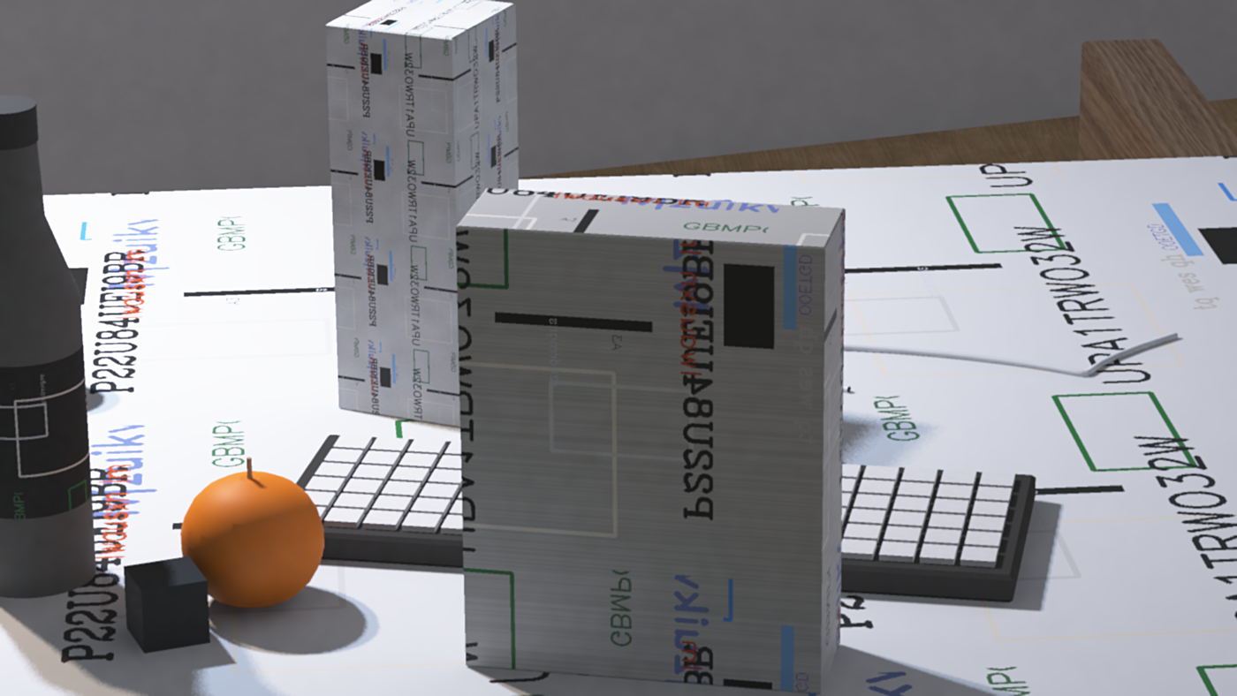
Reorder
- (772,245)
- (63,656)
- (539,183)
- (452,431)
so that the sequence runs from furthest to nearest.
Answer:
(539,183)
(452,431)
(63,656)
(772,245)

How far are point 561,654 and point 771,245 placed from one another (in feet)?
0.72

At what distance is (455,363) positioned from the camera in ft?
6.78

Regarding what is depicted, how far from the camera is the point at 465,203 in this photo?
80.58 inches

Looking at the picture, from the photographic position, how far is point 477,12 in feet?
6.74

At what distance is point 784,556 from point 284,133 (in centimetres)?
366.5

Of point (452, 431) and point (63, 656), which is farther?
point (452, 431)

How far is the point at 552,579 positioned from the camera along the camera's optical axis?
1.78 m

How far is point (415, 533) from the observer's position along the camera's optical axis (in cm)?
190.9

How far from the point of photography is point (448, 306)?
6.752ft

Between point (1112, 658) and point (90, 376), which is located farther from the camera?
point (90, 376)

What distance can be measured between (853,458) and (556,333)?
1.107 ft

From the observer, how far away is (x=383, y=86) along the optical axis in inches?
80.02

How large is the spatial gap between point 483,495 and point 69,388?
21.7 centimetres

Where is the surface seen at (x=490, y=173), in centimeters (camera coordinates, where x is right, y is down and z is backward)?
(-6.6, -9.0, -207.0)

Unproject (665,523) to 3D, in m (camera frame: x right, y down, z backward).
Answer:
(0.021, 0.077, -1.755)

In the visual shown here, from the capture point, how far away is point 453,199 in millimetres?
2036

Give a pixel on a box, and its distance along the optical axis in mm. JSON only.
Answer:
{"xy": [652, 437], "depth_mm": 1743}
